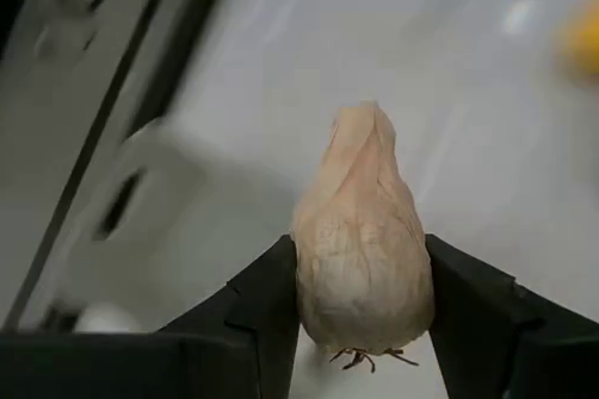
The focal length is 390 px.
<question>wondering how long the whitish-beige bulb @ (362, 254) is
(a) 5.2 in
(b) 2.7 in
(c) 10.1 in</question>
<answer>b</answer>
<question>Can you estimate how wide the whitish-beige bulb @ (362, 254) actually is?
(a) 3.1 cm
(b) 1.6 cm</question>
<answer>a</answer>
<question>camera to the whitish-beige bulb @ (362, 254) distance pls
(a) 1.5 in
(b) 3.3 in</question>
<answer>b</answer>
